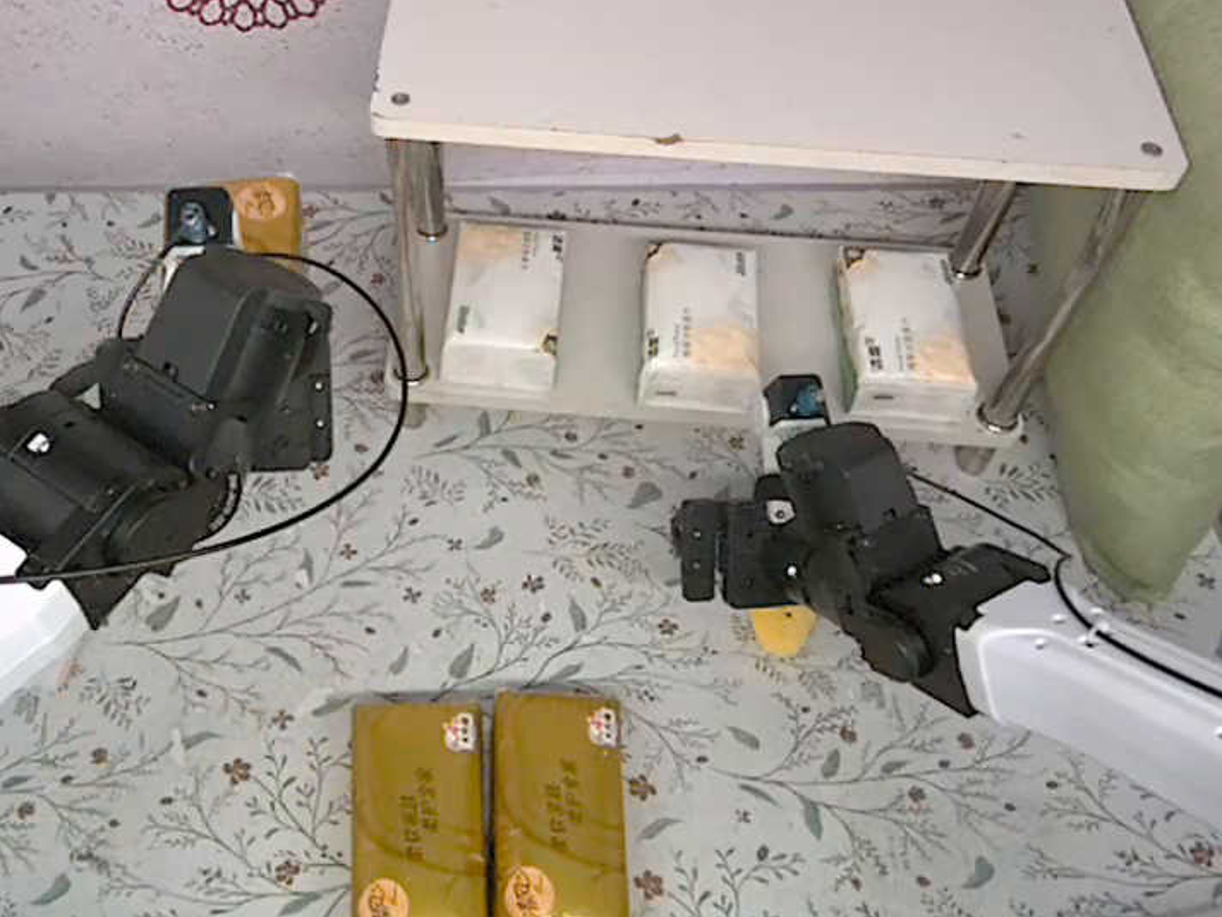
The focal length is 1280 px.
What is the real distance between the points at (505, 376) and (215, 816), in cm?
37.9
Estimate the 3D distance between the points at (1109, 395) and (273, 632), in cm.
60.9
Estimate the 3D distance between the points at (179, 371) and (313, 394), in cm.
15.6
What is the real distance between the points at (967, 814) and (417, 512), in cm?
44.4
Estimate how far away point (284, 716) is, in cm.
91.1
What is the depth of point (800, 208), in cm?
123.8
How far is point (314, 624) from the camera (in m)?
0.959
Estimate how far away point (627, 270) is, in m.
1.073
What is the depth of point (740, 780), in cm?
88.4
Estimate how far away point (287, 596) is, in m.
0.974
